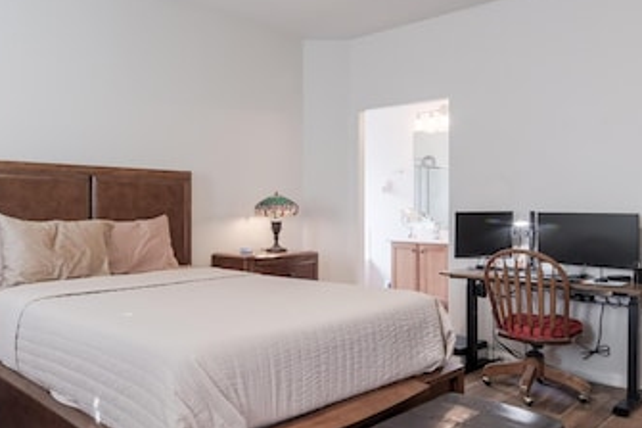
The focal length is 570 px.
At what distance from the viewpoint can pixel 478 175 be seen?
4767mm

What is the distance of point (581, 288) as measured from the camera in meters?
3.76

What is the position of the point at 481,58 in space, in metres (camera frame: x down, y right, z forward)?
(-1.25, 1.26, 4.72)

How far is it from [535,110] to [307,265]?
7.00ft

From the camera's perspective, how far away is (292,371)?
2056 mm

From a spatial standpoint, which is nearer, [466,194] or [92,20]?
[92,20]

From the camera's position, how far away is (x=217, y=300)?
2610 mm

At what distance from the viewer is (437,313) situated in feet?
9.25

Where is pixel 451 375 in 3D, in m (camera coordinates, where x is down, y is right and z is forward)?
(0.76, 0.60, 2.82)

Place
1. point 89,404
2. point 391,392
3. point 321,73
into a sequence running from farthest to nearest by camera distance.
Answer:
1. point 321,73
2. point 391,392
3. point 89,404

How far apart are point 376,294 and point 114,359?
4.28ft

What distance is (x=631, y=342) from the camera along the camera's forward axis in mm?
3690

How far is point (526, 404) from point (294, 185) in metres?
2.67

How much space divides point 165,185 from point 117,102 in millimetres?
693

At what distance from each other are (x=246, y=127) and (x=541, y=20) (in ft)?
7.97

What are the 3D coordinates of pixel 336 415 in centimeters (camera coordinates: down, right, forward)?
(74, 4, 215)

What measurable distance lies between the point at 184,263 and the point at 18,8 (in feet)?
6.90

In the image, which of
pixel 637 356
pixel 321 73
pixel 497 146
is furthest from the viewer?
pixel 321 73

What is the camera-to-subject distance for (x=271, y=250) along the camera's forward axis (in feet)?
16.0

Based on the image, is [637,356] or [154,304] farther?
[637,356]

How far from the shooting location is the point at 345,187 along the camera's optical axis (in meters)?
5.55

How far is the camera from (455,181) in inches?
192

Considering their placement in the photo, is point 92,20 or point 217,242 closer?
point 92,20
